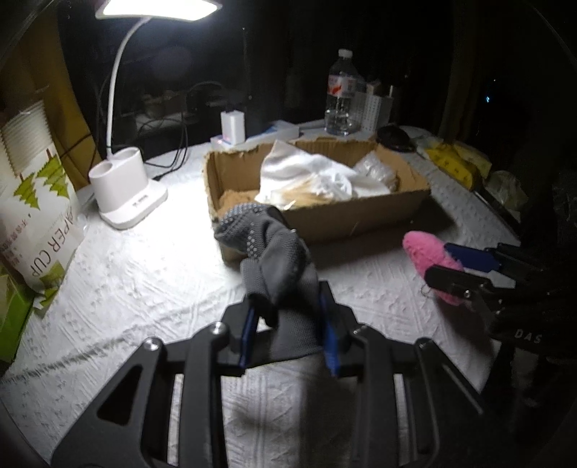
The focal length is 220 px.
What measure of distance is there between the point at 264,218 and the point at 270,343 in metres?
0.070

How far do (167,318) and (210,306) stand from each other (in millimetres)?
43

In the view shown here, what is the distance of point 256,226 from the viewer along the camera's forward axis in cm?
12.5

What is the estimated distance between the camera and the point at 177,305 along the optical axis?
17.8 cm

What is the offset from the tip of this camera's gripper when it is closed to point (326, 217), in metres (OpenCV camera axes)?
(0.037, -0.049, 0.076)

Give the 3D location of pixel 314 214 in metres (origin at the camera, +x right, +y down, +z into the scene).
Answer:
(0.024, -0.016, 0.196)

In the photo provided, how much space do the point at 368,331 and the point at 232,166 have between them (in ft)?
0.822

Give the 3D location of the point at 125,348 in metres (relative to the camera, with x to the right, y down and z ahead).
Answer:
(-0.143, 0.103, 0.136)

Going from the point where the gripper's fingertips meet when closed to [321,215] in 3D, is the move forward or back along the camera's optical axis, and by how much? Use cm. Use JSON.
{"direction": "forward", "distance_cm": 7.1}

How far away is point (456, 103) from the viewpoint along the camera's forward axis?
599 millimetres

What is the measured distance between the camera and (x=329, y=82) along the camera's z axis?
1.403ft

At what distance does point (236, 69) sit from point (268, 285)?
39.6 centimetres

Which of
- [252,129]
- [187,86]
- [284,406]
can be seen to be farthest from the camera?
[252,129]

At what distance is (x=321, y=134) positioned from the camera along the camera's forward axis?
506 millimetres

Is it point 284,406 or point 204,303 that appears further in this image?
point 204,303

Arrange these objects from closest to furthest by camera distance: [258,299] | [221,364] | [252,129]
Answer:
[221,364] → [258,299] → [252,129]

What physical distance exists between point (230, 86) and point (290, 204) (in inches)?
11.30

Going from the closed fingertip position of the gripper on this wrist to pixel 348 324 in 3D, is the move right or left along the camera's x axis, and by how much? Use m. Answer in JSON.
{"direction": "right", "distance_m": 0.026}

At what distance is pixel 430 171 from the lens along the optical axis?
0.417 meters

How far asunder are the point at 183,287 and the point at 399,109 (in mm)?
751

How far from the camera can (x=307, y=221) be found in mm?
202

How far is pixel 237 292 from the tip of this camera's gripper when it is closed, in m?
0.083

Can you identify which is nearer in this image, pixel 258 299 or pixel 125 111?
pixel 258 299

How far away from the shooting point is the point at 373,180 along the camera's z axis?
25.8 centimetres

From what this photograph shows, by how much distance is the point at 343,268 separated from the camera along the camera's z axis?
0.225 m

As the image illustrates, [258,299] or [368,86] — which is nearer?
[258,299]

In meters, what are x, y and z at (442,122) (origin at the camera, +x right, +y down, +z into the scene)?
(0.660, -0.466, 0.682)
